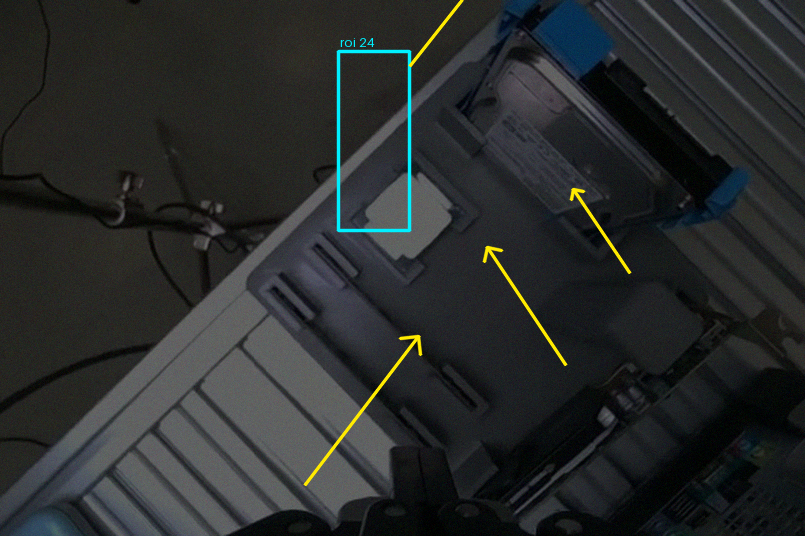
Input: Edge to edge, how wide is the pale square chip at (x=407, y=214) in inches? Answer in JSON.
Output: {"value_in": 1.9}
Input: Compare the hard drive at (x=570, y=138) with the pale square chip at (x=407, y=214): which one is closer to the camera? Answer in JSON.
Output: {"value": "hard drive"}
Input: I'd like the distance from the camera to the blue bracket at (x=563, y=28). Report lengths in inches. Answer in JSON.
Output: {"value_in": 8.5}
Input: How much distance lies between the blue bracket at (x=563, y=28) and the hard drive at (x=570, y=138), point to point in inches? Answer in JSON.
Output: {"value_in": 2.0}
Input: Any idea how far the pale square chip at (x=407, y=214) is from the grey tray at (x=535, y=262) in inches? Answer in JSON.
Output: {"value_in": 3.4}
